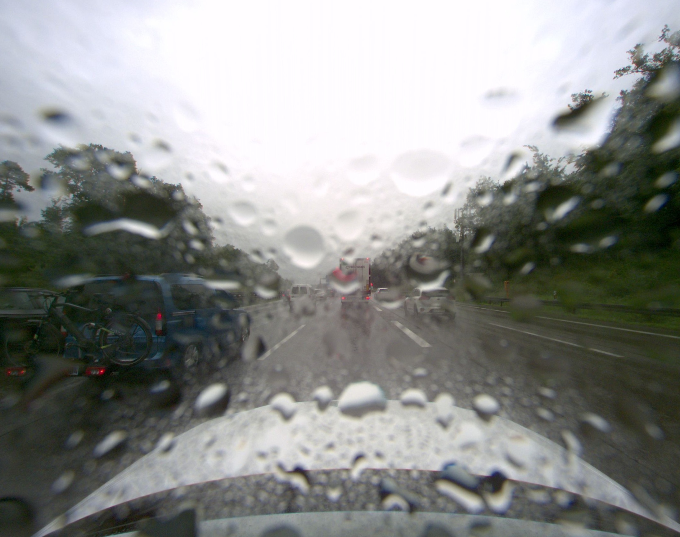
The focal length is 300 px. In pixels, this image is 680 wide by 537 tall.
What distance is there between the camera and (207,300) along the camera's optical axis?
6202 millimetres

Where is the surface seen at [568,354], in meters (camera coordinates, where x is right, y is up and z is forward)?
(5.02, -1.86, 6.31)

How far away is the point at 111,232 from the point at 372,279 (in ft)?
181

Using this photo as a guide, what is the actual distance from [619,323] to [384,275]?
15.3m

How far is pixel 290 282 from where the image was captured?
23299mm

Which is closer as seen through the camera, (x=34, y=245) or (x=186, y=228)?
(x=34, y=245)

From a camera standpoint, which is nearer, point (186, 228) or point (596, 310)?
point (596, 310)

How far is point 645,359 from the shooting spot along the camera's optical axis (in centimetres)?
572

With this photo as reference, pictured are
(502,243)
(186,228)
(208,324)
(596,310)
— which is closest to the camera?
(208,324)

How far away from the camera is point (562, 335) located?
29.2ft

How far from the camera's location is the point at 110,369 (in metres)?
3.90

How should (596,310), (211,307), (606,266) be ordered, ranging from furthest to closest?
1. (606,266)
2. (596,310)
3. (211,307)

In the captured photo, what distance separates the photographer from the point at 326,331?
1050 cm

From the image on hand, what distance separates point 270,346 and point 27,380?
4546mm

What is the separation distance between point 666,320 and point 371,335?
1705 cm

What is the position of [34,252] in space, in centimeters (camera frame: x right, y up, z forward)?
(-4497, 226, 4642)

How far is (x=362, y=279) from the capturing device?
25.0 meters

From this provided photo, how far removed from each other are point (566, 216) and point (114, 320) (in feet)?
100

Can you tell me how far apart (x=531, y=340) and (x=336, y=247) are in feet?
60.4

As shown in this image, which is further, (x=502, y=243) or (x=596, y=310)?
(x=502, y=243)

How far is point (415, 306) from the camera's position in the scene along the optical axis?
12524 millimetres

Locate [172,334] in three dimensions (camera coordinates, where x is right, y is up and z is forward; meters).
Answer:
(-2.32, -0.91, 4.21)

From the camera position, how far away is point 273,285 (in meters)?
23.1
